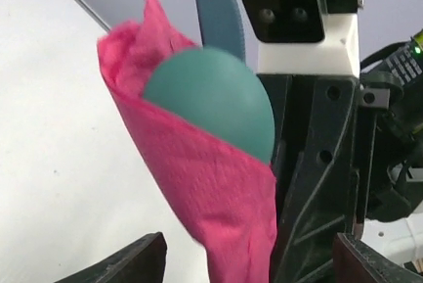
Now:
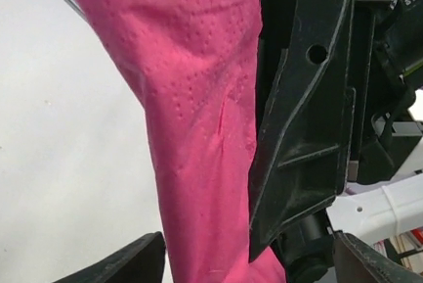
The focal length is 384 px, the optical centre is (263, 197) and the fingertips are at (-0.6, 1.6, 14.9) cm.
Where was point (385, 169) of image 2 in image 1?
[402, 210]
